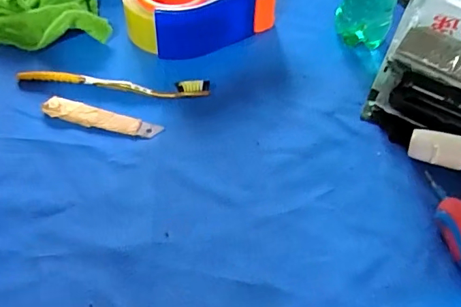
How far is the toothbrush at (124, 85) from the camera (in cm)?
46.4
